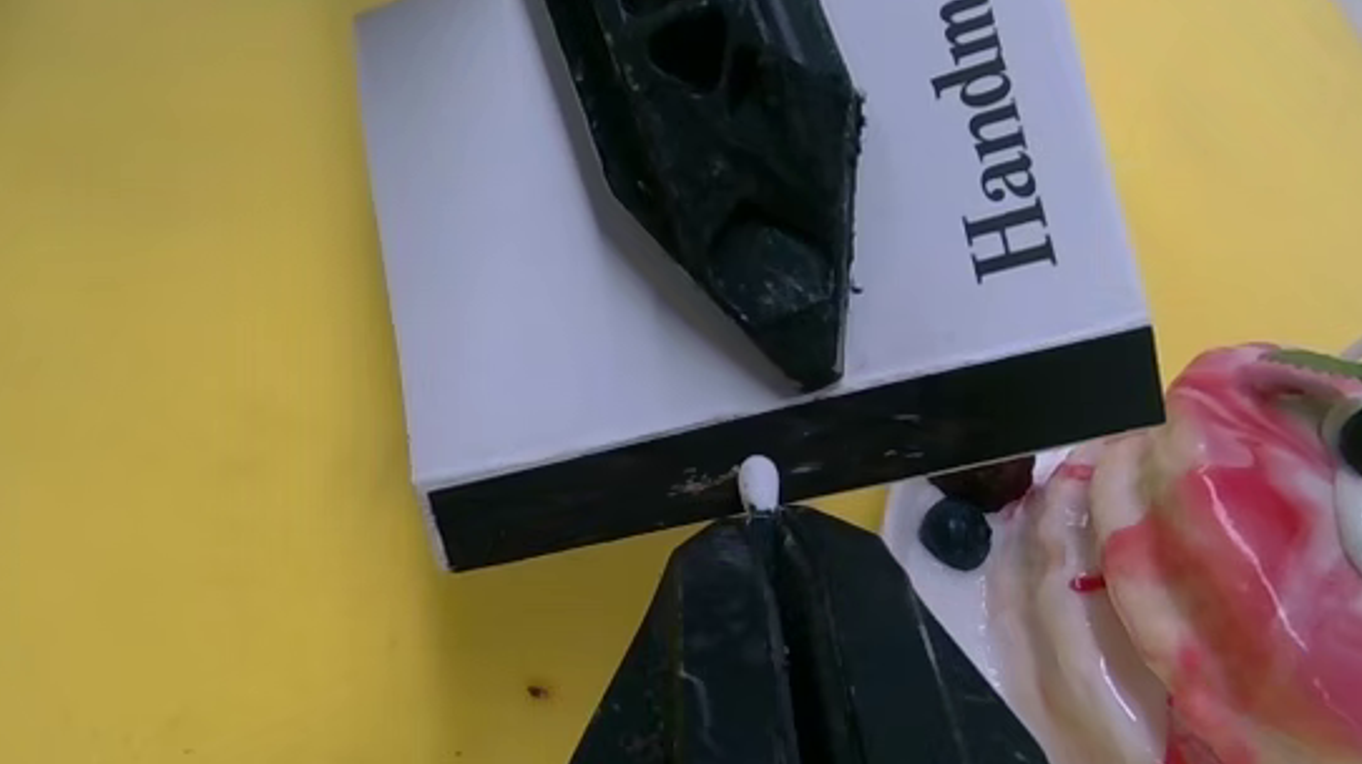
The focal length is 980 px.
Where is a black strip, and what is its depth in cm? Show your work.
Location: (1094, 388)
Edge pixels: (441, 532), (1158, 374)
Apparent size = √((1158 − 441)² + (532 − 374)²) = 734 px
Real size ≈ 8.2 cm
Depth = focal length × real size ÷ apparent size = 980 × 8.2 ÷ 734 = 10.9 cm
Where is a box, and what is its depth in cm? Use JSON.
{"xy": [586, 405], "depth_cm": 11.2}
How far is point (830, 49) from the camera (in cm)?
10.3
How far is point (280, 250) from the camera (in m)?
0.185
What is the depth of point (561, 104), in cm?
11.6
